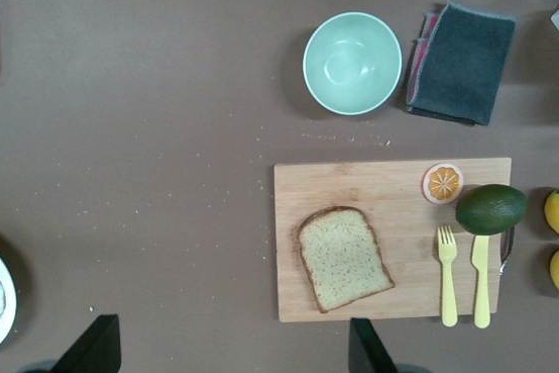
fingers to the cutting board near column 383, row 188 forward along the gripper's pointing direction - 14.9 inches
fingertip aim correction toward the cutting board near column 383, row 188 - right by 7.1 inches, up by 0.4 inches
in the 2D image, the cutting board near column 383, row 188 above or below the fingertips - above
